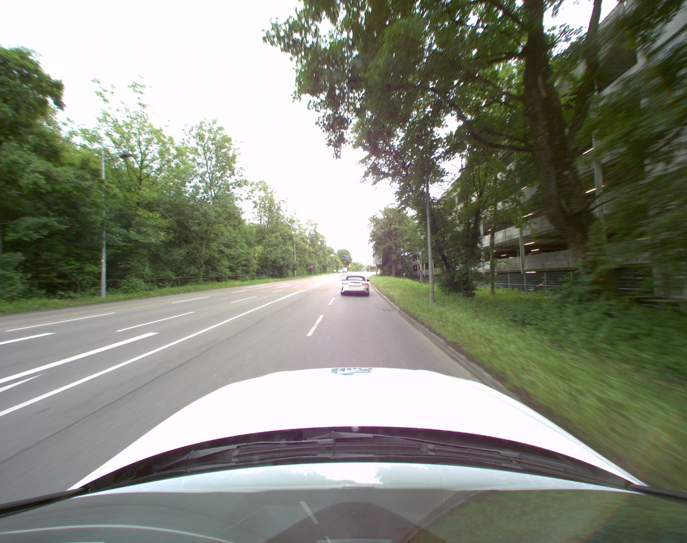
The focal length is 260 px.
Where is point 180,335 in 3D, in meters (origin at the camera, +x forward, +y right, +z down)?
(6.37, -4.16, 1.60)

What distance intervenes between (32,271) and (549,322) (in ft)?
65.2

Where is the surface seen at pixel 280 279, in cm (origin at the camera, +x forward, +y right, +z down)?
(4116, -1080, 155)

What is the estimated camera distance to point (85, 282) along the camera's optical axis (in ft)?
44.6

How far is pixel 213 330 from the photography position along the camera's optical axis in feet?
22.3

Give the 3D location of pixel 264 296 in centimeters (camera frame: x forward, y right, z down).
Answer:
(1591, -519, 160)

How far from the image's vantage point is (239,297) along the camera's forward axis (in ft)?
51.6

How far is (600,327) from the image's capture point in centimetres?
462

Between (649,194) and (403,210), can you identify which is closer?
(649,194)

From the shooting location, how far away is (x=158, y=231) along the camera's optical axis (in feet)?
55.0

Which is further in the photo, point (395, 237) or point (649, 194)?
point (395, 237)

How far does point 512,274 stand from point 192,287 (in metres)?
28.4

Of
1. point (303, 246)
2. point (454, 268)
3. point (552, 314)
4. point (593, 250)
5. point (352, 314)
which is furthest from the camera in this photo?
point (303, 246)

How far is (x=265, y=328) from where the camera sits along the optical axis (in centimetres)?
711

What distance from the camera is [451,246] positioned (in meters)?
16.0

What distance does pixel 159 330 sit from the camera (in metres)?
6.90

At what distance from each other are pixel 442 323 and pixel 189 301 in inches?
524

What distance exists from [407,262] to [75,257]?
55.2m

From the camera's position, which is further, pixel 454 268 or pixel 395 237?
pixel 395 237

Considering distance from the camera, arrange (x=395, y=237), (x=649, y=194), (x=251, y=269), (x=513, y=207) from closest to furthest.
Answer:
(x=649, y=194), (x=513, y=207), (x=251, y=269), (x=395, y=237)

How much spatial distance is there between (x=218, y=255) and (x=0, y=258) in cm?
1575

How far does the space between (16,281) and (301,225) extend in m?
50.8

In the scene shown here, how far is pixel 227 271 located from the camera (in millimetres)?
27434
